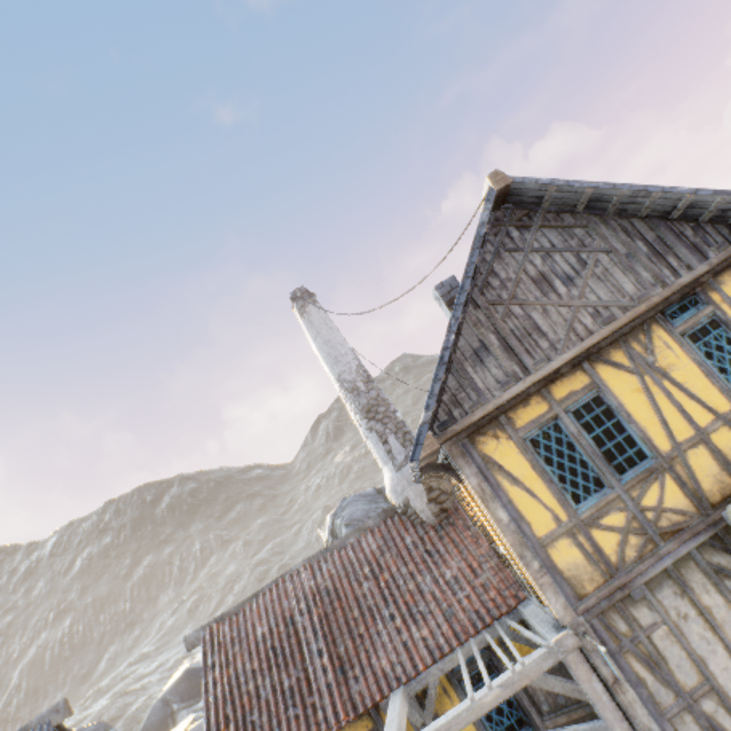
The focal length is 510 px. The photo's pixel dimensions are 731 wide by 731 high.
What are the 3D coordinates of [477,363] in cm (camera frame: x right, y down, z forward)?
(176, -3, 798)

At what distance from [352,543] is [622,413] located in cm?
727

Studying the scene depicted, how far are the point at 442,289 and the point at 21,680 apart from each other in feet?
327

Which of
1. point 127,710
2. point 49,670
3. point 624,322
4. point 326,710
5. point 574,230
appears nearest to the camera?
point 624,322

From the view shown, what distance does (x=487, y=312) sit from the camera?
8.16m

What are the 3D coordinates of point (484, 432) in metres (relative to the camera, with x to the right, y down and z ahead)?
(1.84, 1.03, 7.93)

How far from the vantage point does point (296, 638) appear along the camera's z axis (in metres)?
11.2

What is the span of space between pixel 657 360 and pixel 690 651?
13.2 feet

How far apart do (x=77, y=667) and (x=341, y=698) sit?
9046cm

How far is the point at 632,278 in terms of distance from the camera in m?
8.09

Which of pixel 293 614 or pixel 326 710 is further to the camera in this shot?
pixel 293 614

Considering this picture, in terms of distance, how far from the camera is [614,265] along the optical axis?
26.9 feet

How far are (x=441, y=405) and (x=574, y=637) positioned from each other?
362 cm

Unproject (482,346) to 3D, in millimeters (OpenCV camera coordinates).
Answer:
(1853, -309, 8051)

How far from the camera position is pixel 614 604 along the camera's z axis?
7127mm

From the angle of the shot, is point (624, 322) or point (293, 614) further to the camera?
point (293, 614)

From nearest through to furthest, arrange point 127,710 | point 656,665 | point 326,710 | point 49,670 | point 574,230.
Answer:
1. point 656,665
2. point 574,230
3. point 326,710
4. point 127,710
5. point 49,670

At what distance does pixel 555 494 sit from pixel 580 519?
48cm

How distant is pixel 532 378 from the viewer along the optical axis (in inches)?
306

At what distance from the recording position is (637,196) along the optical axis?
7.93m

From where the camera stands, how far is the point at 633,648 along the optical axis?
22.8 ft

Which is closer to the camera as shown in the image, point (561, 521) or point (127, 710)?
point (561, 521)

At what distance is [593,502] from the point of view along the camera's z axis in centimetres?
749
